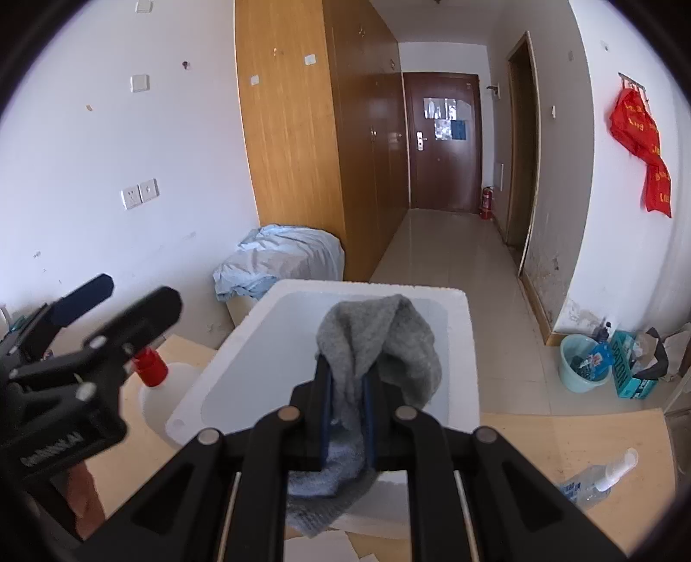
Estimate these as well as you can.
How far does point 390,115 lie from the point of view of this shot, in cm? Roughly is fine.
215
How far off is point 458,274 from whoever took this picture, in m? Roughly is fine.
1.99
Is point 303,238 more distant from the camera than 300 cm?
no
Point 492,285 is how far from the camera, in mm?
1807
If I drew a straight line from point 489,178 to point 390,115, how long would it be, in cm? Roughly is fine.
172
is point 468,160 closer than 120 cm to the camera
no
